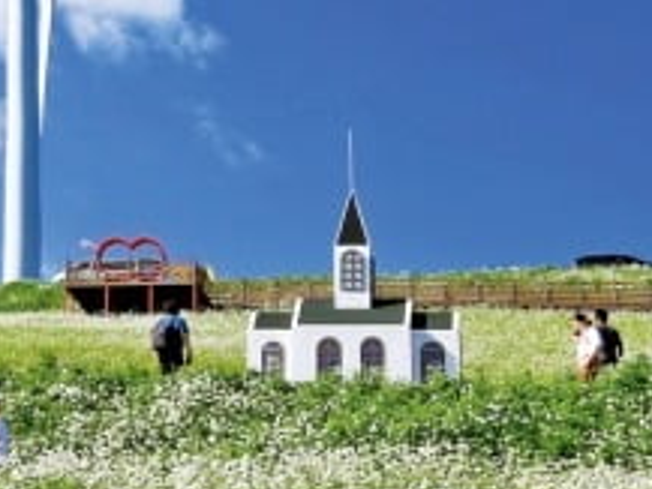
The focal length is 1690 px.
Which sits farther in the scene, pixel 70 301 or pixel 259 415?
pixel 70 301

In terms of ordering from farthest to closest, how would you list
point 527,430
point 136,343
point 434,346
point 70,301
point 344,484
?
point 70,301, point 136,343, point 434,346, point 527,430, point 344,484

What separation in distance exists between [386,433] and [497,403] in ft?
6.50

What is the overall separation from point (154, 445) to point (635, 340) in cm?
2405

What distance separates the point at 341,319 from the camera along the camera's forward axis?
4115cm

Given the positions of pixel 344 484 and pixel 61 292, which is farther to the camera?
pixel 61 292

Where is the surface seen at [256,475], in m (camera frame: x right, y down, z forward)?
(-0.92, 3.08, 22.71)

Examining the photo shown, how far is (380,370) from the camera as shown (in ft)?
132

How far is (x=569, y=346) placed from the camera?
4774cm

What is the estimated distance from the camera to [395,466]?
77.7 ft

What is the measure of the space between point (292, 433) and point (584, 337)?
7.69 metres

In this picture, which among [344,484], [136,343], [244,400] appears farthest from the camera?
[136,343]

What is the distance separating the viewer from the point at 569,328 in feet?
179

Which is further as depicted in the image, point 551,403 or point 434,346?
point 434,346

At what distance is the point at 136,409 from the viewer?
32.5 m

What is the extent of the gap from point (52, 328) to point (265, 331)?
16.4m

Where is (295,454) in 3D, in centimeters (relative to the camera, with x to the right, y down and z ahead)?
(-46, 324, 2627)

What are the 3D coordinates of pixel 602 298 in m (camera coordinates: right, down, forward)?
(11.18, 2.18, 68.43)

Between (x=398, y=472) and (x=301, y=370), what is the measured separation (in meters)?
18.2

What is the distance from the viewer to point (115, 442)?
99.7 feet

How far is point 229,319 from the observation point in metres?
61.9

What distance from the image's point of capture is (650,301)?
6772cm

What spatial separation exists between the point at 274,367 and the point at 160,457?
45.1 feet
